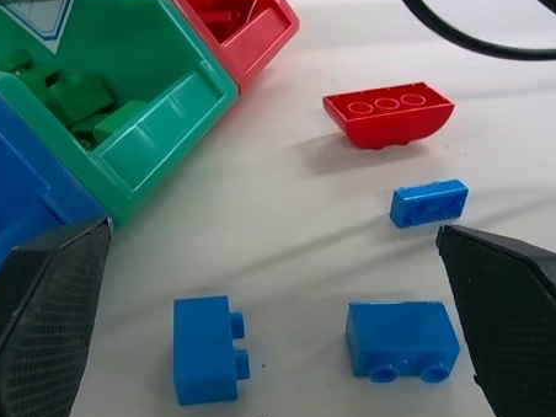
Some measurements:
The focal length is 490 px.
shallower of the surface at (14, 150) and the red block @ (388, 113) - the surface at (14, 150)
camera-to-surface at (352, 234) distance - 215 millimetres
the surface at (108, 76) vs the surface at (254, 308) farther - the surface at (108, 76)
